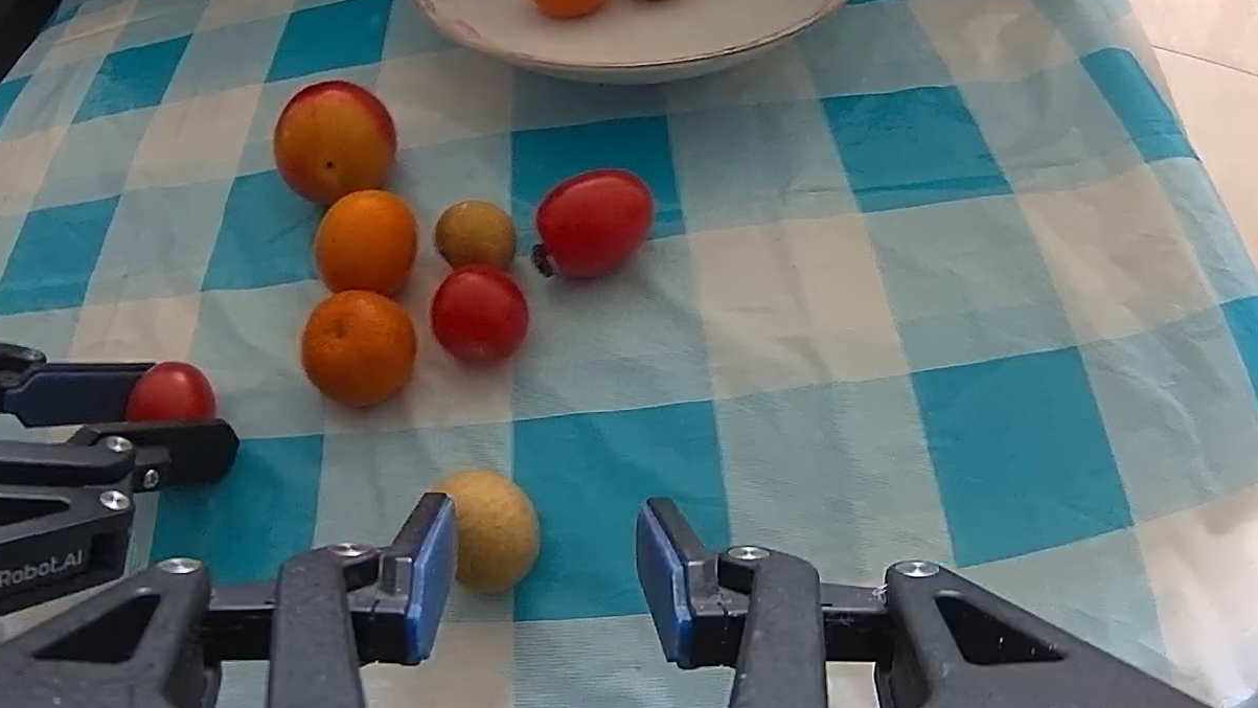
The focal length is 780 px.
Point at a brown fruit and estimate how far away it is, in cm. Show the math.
Pixel: (488, 527)
Edge pixels: (477, 469), (508, 590)
Size in pixels = sqrt((508 - 477)^2 + (590 - 469)^2) = 125 px
Actual size ≈ 3.0 cm
Distance = focal length * actual size / size in pixels = 780 * 3.0 / 125 = 18.7 cm
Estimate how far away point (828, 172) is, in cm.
24.2
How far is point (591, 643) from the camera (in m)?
0.178
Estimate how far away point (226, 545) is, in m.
0.206
